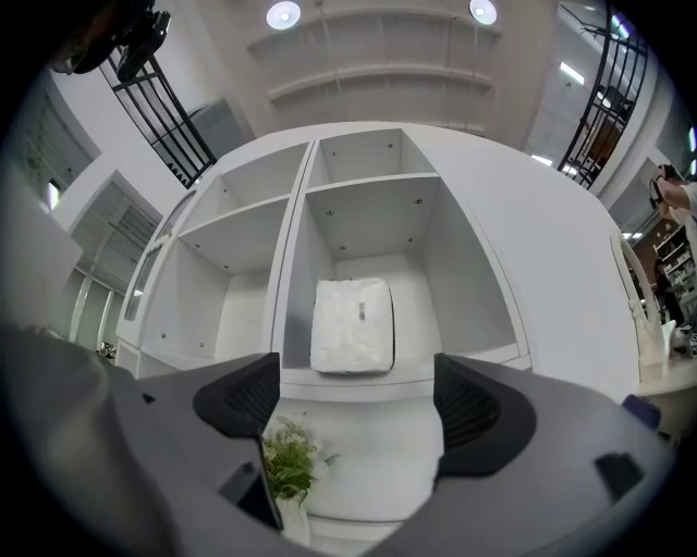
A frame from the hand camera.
How far is the surface at (245, 259) from where the picture was taken? Answer in mm. -> ~463 mm
Looking at this photo, is the surface at (209, 184) farther from the camera than the surface at (327, 370)? Reply YES or NO. -> YES
What's the camera depth reading for the surface at (216, 221)? Answer in mm. -> ~316 mm
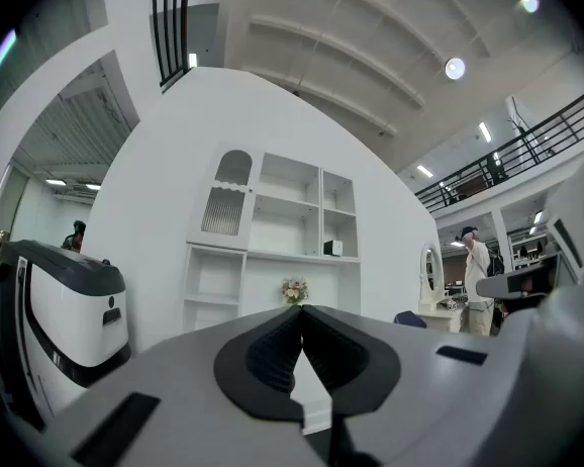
How far is the surface at (396, 192) from where the picture was taken? Answer in mm. -> ~1692 mm
Looking at this photo, is the surface at (421, 204) farther from the camera than the surface at (309, 262)? Reply YES or NO. -> YES
What's the camera depth reading for the surface at (368, 281)? Answer in mm. -> ~1179 mm
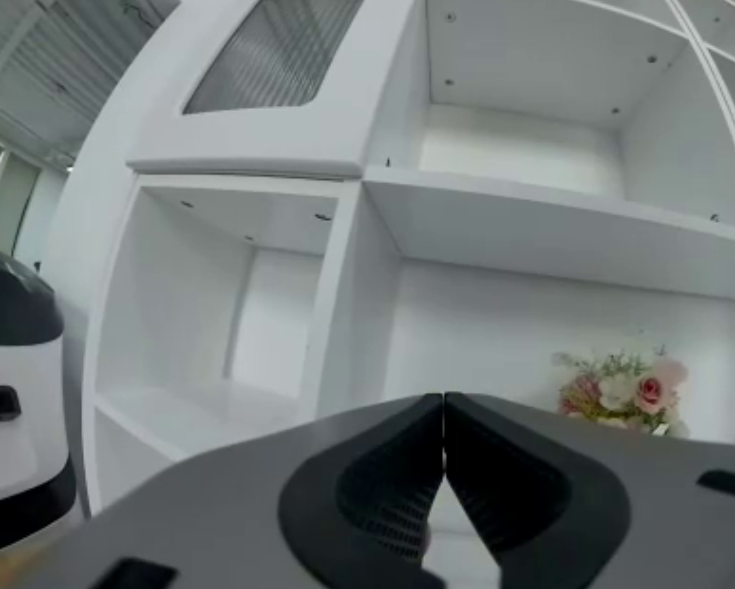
How far is the surface at (420, 407) from where the picture was taken? Answer in mm. -> ~99 mm
Looking at this photo, is the surface at (487, 126) farther from the camera than the surface at (213, 217)? Reply YES or NO. -> YES
What's the camera depth reading for the surface at (513, 228)? Answer in mm. -> ~236 mm
